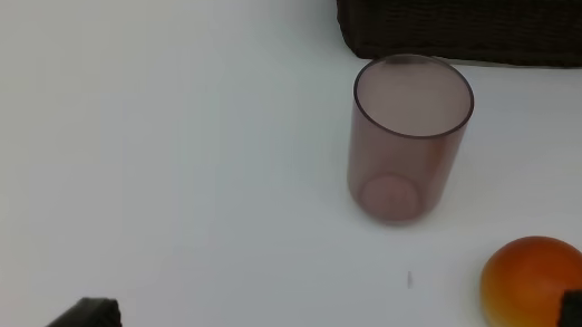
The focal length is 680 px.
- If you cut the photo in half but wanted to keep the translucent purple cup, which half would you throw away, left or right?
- left
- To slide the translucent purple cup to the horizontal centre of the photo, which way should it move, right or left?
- left
